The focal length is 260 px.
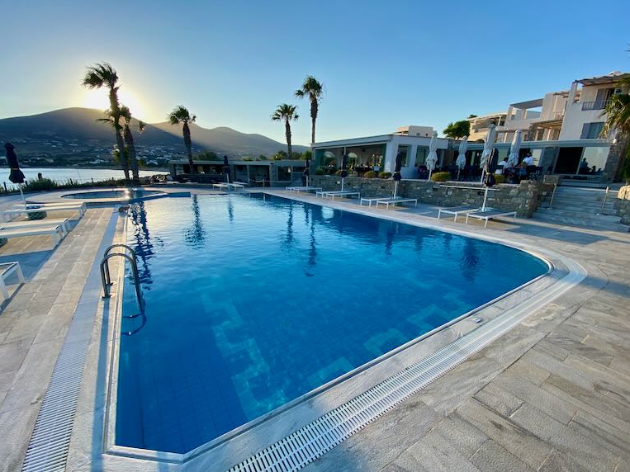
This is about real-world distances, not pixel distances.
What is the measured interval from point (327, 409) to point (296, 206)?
44.7 feet

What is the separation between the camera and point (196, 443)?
2.57 m

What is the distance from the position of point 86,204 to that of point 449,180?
21.5 meters

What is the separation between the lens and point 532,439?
211cm

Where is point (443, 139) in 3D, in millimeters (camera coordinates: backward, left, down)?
(-18788, -9482, -7079)

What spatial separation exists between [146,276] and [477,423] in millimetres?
6925

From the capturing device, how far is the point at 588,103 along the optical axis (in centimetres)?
1909

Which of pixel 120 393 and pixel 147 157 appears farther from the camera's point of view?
pixel 147 157

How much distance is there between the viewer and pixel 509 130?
1069 inches

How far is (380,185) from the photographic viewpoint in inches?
669

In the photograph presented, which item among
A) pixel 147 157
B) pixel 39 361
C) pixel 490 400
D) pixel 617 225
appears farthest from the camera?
pixel 147 157

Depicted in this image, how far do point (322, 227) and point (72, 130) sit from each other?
10238 centimetres

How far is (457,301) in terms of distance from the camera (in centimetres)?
522

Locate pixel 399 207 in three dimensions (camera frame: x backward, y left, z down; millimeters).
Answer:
(-14278, -4713, -1596)

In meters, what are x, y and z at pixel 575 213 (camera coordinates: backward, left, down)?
(-10.50, -10.74, -0.94)

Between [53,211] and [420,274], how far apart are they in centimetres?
1471

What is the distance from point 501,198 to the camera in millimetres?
11675

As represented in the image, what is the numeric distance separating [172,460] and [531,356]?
3.92 m

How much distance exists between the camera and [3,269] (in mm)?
4575

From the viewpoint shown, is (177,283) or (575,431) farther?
(177,283)

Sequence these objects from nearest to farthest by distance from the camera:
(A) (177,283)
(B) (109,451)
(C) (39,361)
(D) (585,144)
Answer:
1. (B) (109,451)
2. (C) (39,361)
3. (A) (177,283)
4. (D) (585,144)

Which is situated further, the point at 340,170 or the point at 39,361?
the point at 340,170

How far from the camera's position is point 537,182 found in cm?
1076
